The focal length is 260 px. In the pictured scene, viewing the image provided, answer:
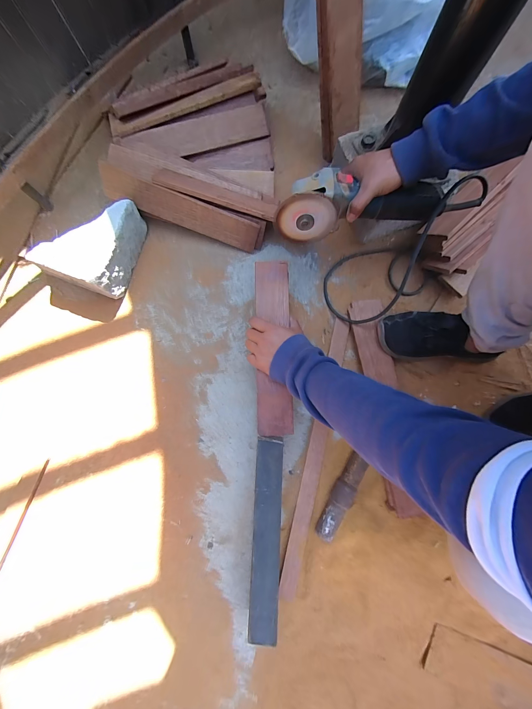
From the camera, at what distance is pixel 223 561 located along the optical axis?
0.497 metres

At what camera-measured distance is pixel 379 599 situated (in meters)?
0.470

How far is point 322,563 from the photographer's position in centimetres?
48.2

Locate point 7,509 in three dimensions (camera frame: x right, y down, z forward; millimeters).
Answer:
(-511, 307, 513)

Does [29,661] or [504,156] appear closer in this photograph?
[504,156]

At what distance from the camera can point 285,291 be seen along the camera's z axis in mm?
513

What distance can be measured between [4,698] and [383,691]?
2.211 ft

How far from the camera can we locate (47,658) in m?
0.468

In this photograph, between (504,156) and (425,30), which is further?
(425,30)

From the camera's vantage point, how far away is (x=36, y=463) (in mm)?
532

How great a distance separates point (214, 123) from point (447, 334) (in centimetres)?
68.4

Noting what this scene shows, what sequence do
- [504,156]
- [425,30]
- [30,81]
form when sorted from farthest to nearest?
[30,81]
[425,30]
[504,156]

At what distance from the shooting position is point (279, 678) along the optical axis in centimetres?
46.4

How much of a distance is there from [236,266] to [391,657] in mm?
805

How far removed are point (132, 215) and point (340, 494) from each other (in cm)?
69.8

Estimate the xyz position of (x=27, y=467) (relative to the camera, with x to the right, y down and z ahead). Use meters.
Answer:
(-0.487, 0.230, 0.530)

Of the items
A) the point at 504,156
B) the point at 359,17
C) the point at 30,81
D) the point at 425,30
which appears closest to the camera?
the point at 504,156

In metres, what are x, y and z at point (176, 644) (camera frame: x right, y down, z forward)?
(-0.160, 0.520, 0.466)

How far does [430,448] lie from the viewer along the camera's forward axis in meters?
0.209

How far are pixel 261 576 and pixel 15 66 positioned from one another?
1.250 metres

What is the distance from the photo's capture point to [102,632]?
478 mm

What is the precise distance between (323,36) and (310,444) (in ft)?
2.509
